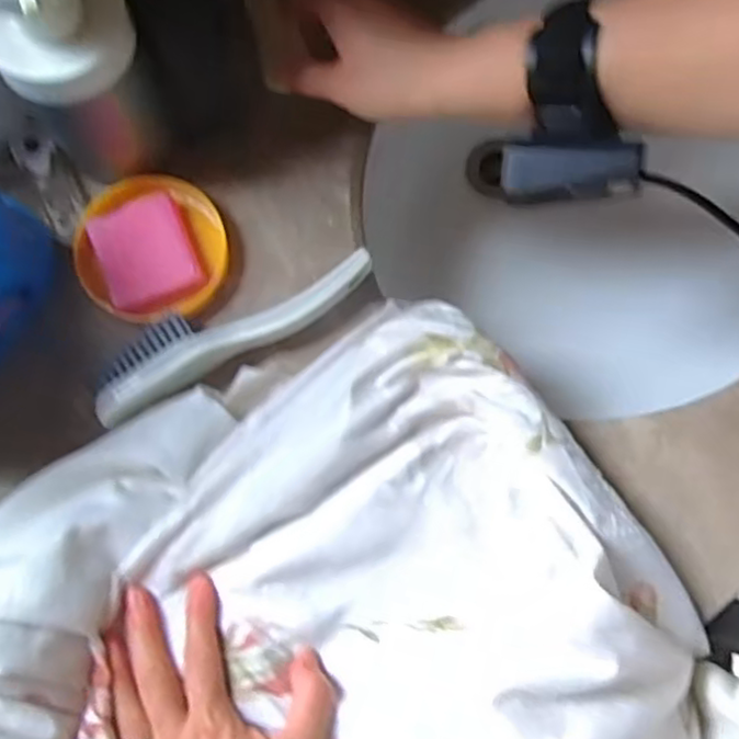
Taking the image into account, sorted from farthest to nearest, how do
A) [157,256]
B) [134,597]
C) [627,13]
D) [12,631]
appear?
1. [157,256]
2. [134,597]
3. [12,631]
4. [627,13]

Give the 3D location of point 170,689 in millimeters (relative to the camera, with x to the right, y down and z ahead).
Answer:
(-109, 175, 404)

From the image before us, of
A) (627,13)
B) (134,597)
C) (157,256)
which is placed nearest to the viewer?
(627,13)

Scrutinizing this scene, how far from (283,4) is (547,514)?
401 millimetres

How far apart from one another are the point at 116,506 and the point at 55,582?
0.173 ft

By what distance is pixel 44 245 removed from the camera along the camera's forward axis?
0.479 meters

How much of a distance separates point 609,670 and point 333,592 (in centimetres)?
15.6

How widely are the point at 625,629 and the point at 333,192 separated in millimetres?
337

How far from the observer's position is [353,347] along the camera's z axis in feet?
1.542

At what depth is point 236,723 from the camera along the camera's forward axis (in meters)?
0.393

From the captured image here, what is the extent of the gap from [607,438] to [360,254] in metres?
0.204

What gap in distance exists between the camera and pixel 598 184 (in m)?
0.380

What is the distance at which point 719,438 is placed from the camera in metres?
0.484

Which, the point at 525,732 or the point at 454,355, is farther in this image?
the point at 454,355

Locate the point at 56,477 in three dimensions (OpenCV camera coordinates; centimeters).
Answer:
(-18.5, 6.4, 43.7)

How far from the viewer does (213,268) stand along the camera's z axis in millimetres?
494

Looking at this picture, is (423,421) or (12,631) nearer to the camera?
(12,631)

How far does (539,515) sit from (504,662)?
0.279 feet

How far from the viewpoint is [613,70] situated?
0.356 metres

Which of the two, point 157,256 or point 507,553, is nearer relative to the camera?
point 507,553

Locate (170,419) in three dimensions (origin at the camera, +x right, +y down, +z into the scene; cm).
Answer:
(-12.1, 3.0, 45.1)

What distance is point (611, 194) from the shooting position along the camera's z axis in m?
0.386

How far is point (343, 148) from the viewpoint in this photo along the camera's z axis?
53.9cm
